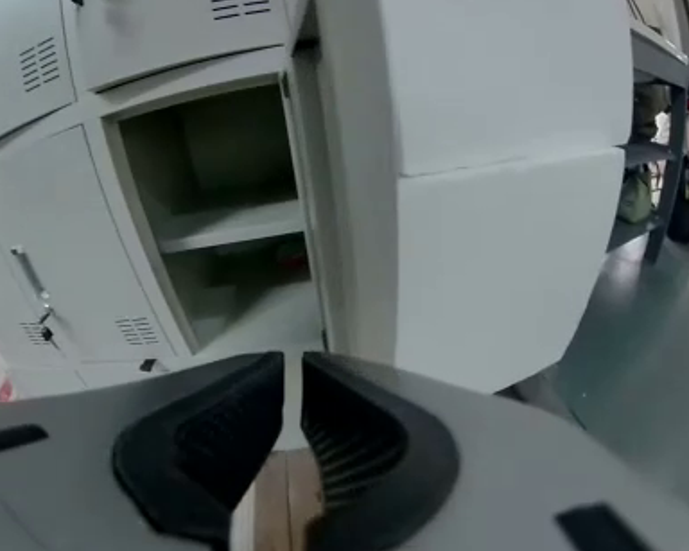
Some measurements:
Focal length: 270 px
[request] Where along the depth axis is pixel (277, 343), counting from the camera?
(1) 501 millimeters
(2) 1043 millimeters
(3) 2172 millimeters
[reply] 1
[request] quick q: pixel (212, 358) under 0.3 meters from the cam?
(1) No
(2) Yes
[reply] 1
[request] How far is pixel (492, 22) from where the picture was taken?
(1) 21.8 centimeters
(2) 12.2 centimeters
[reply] 1
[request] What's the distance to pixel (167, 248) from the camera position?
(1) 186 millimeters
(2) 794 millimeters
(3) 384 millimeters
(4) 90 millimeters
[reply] 3
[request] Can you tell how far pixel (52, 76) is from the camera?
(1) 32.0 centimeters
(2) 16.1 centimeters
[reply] 2
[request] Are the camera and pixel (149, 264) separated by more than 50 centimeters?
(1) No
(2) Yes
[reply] 1
